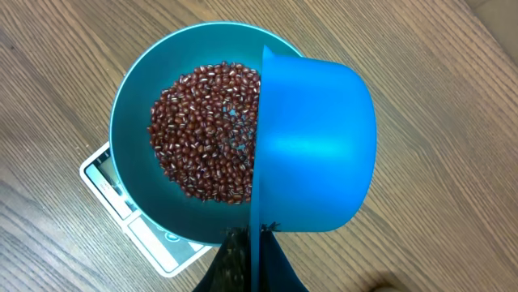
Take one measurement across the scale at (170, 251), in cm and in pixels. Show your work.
Actual span ≈ 15.2 cm
Edges: (86, 159), (189, 264)
Span in the image = √((189 − 86)² + (264 − 159)²) = 147 px
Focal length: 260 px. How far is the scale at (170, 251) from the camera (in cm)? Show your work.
Distance from the camera = focal length × actual span ÷ span in the image = 260 × 15.2 ÷ 147 = 26.9 cm
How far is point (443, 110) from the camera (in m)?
0.313
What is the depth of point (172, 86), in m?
0.235
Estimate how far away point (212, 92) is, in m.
0.239
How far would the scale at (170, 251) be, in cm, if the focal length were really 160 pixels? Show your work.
Distance from the camera = focal length × actual span ÷ span in the image = 160 × 15.2 ÷ 147 = 16.5 cm
